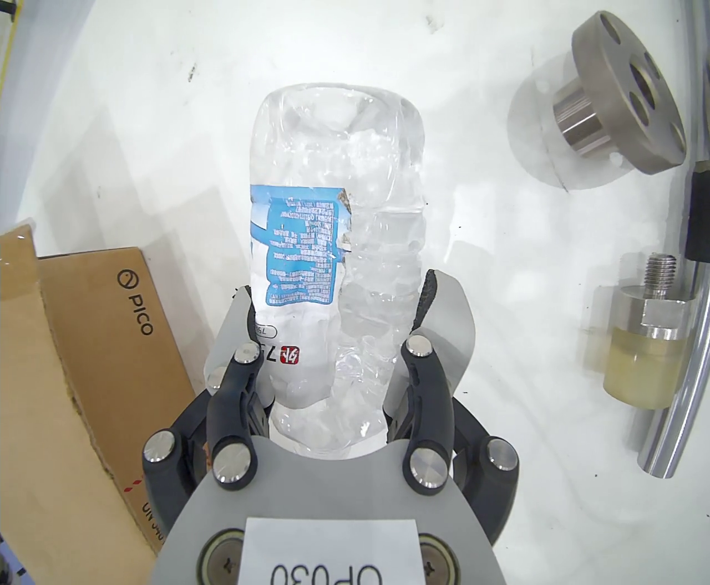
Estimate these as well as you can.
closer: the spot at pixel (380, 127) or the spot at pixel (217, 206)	The spot at pixel (380, 127)
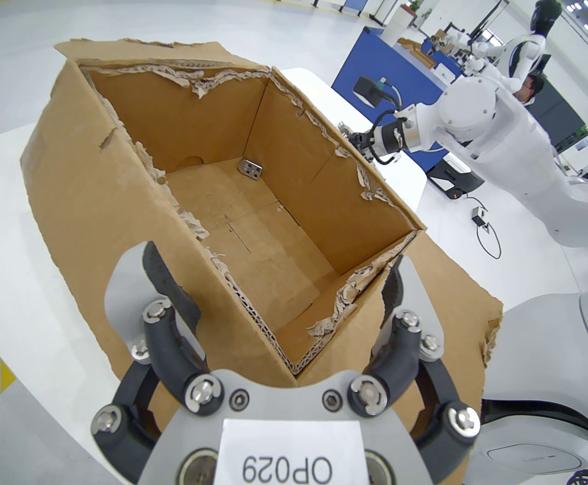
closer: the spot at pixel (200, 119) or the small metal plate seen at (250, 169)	The spot at pixel (200, 119)
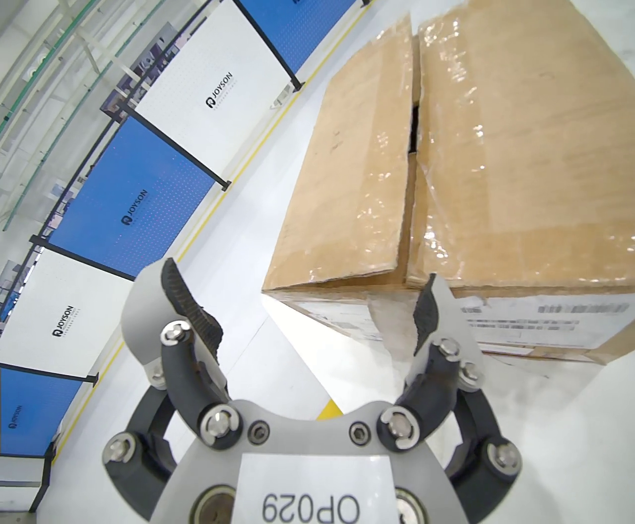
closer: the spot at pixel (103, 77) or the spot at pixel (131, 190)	The spot at pixel (131, 190)
